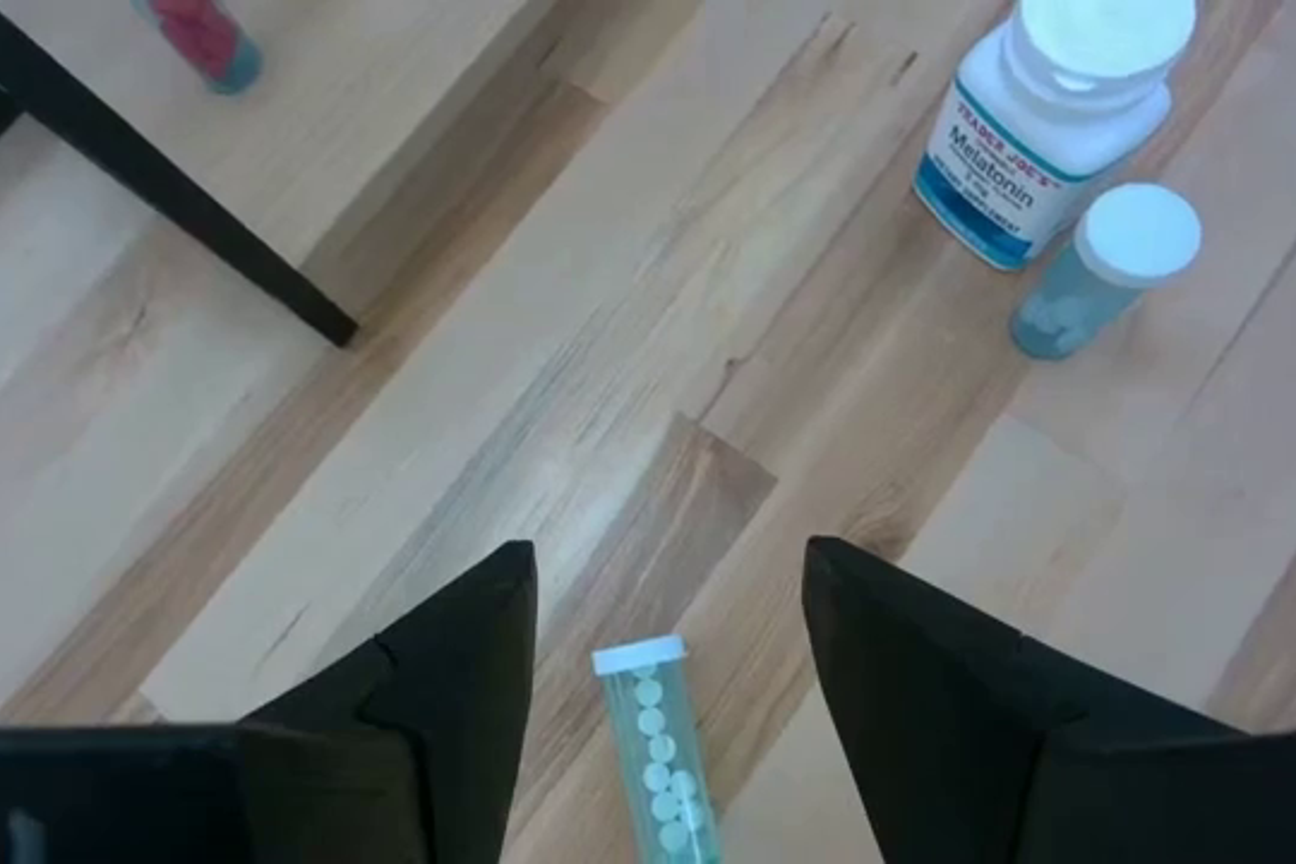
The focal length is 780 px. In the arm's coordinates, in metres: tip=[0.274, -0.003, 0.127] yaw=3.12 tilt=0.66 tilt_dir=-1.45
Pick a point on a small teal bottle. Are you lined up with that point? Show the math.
Small teal bottle: pixel (1131, 250)
Going straight down, the gripper lands at: (680, 630)
Offset right in the picture ≈ 0.115 m
Offset up in the picture ≈ 0.088 m
Picture right, in the arm's axes = (cos(yaw), sin(yaw)) = (cos(3.12), sin(3.12)) = (-1.000, 0.022)
Picture up, in the arm's axes = (-sin(yaw), cos(yaw)) = (-0.022, -1.000)
Move = offset right · picture right + offset up · picture up = 0.115 · (-1.000, 0.022) + 0.088 · (-0.022, -1.000) = (-0.117, -0.085) m
New position = tip + move = (0.274, -0.003) + (-0.117, -0.085) = (0.157, -0.088) m
Distance to move = √((-0.117)² + (-0.085)²) = 0.145 m
Lined up (within 0.02 m)? 0.145 ≥ 0.02, so no
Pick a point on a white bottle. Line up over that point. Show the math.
White bottle: pixel (1057, 106)
Going straight down, the gripper lands at: (680, 630)
Offset right in the picture ≈ 0.098 m
Offset up in the picture ≈ 0.123 m
Picture right, in the arm's axes = (cos(yaw), sin(yaw)) = (cos(3.12), sin(3.12)) = (-1.000, 0.022)
Picture up, in the arm's axes = (-sin(yaw), cos(yaw)) = (-0.022, -1.000)
Move = offset right · picture right + offset up · picture up = 0.098 · (-1.000, 0.022) + 0.123 · (-0.022, -1.000) = (-0.101, -0.121) m
New position = tip + move = (0.274, -0.003) + (-0.101, -0.121) = (0.173, -0.124) m
Distance to move = √((-0.101)² + (-0.121)²) = 0.158 m
Lined up before the move (within 0.02 m)? 0.158 ≥ 0.02, so no
